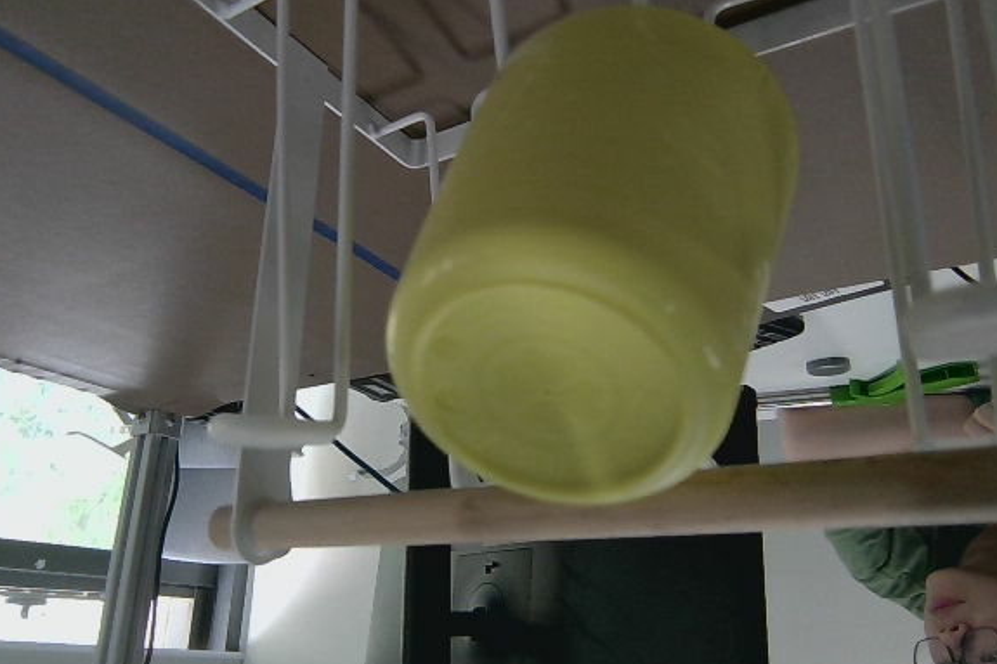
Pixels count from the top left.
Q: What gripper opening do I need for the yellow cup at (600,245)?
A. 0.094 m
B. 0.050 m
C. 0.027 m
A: B
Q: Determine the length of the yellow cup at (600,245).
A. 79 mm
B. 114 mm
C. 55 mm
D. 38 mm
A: A
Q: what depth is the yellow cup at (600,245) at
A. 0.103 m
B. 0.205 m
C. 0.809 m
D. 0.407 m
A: A
